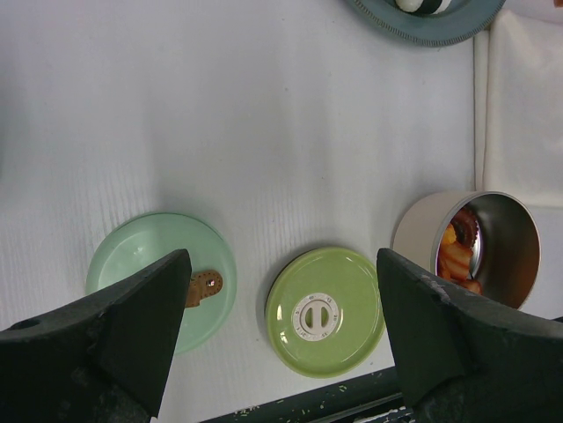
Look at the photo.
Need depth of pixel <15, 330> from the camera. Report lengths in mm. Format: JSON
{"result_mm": 68}
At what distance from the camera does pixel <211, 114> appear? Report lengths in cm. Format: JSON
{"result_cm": 27.0}
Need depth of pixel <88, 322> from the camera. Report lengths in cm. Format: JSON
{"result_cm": 7.5}
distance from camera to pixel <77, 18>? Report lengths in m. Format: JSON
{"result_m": 0.238}
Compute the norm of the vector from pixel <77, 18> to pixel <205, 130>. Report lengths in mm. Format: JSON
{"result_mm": 114}
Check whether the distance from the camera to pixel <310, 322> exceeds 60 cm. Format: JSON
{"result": false}
